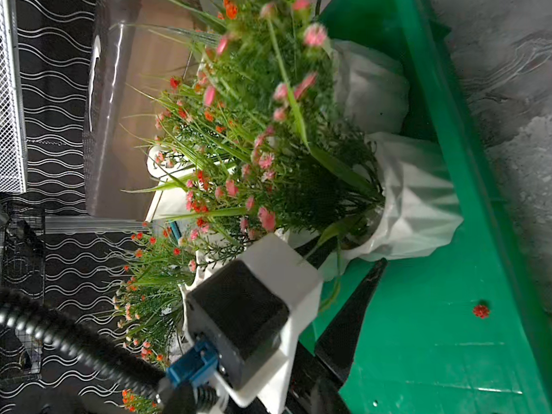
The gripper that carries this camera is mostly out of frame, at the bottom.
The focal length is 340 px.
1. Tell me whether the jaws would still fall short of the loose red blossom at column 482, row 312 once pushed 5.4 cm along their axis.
yes
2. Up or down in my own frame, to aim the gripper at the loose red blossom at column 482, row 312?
Move the gripper down.
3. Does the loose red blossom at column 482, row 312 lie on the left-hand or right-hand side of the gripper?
For the loose red blossom at column 482, row 312, it's right.
